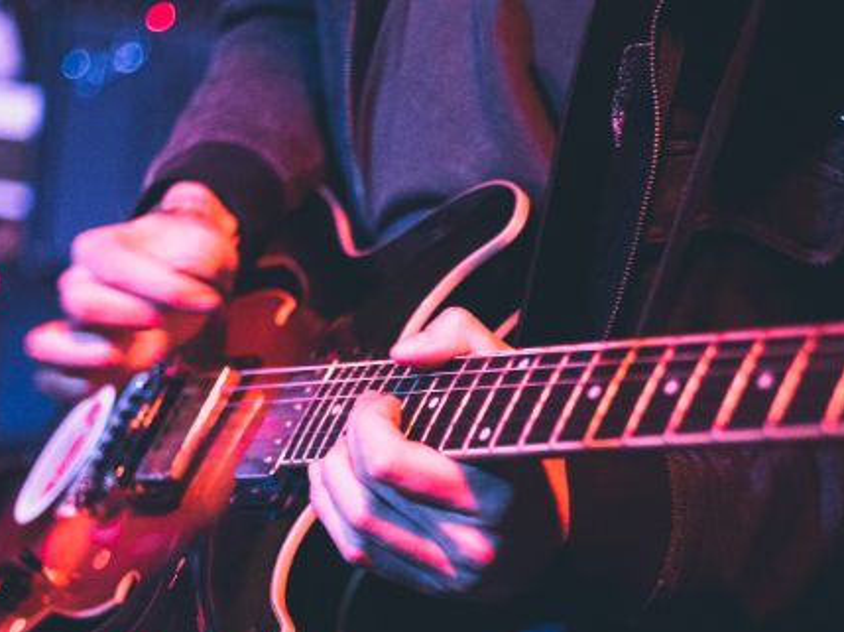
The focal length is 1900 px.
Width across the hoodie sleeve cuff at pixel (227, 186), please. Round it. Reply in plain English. Width-wise, the hoodie sleeve cuff at pixel (227, 186) comes in at 8 cm.
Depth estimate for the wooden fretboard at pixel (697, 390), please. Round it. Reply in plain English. The distance from the camera to the wooden fretboard at pixel (697, 390) is 77 cm.
